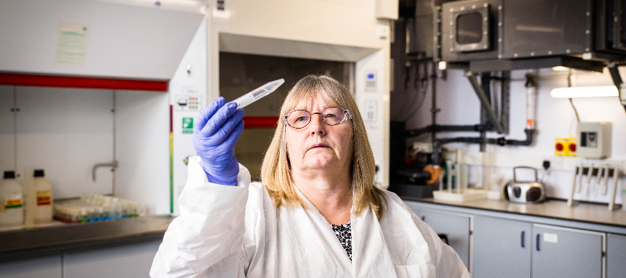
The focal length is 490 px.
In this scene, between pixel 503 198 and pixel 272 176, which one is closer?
pixel 272 176

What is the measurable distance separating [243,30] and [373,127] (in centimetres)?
126

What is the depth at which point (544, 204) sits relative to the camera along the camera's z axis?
3.42 meters

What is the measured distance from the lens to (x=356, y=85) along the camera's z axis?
370cm

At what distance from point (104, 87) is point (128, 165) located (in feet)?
2.13

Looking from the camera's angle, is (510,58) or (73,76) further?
(510,58)

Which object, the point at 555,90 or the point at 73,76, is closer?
the point at 73,76

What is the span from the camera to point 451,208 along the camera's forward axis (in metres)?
3.42

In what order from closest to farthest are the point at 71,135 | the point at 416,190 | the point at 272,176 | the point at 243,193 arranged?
the point at 243,193 < the point at 272,176 < the point at 71,135 < the point at 416,190

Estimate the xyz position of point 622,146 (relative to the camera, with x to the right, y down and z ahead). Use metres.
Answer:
(2.11, 0.05, 3.35)

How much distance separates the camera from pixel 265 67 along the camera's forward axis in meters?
3.30

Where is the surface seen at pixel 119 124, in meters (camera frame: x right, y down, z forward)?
(-1.23, -0.09, 3.12)

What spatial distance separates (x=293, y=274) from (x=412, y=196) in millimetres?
2644

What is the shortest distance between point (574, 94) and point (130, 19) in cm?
287

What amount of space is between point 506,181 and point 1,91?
352cm

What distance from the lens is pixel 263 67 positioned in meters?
3.29

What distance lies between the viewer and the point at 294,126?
139cm

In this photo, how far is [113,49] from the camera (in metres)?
2.52

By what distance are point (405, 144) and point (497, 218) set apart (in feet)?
4.78

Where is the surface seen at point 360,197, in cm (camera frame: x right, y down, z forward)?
(14, 17, 146)

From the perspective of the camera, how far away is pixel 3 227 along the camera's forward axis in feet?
8.37

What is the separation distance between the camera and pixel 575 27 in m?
2.77

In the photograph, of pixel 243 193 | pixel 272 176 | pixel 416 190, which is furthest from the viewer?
pixel 416 190
